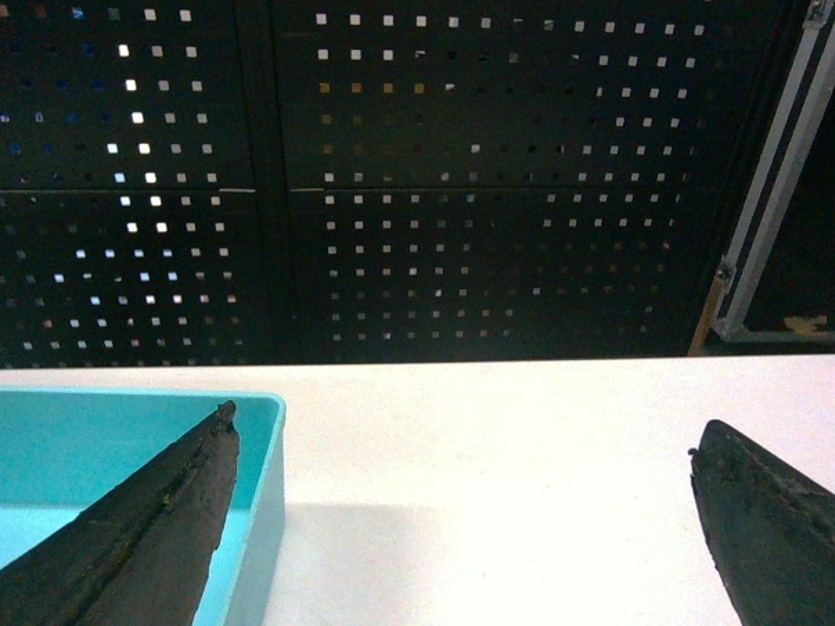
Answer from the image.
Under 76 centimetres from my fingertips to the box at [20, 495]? Yes
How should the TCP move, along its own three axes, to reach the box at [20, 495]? 28.5 centimetres left, 23.5 centimetres down and 18.2 centimetres forward
